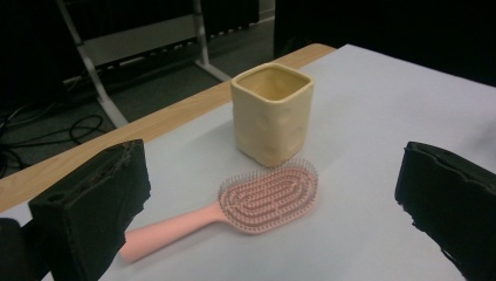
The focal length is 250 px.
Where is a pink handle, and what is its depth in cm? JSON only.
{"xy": [156, 235], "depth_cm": 25.4}
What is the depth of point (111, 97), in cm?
166.2
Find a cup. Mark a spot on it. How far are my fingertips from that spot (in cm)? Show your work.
Where the fingertips would meet: at (269, 157), depth ≈ 11.4 cm
Cup: at (270, 89), depth ≈ 35.7 cm
Forward = object depth - fingertip depth = 35.7 - 11.4 = 24.3 cm
Right of the fingertips ≈ 2.2 cm
Down from the fingertips ≈ -7.9 cm
Distance = sqrt(forward^2 + right^2 + down^2) = sqrt(24.3^2 + 2.2^2 + (-7.9)^2) = 25.6 cm
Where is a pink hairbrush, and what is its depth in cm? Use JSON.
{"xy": [266, 197], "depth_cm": 29.9}
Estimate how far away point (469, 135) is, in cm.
38.8
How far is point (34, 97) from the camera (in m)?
1.46
